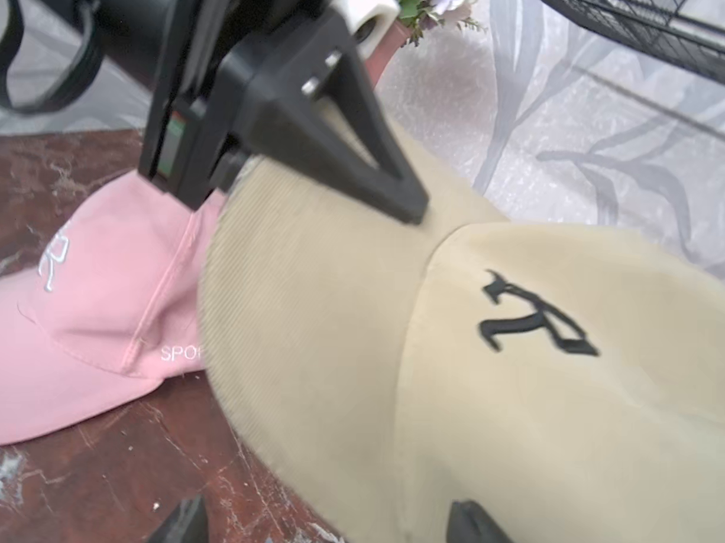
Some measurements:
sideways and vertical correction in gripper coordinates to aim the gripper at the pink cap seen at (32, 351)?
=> Left by 21.2 centimetres, down by 7.8 centimetres
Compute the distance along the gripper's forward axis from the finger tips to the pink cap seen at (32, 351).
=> About 17.3 centimetres
